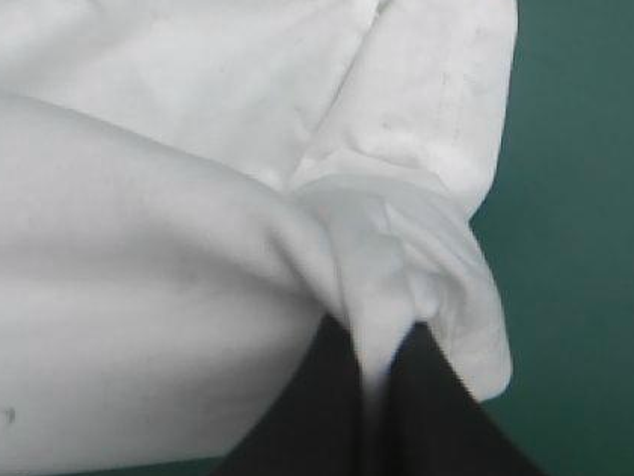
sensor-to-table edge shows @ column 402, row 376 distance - Not in frame
viewer distance to the surface at column 456, row 417 - 3.5 in
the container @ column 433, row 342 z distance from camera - No container in this image
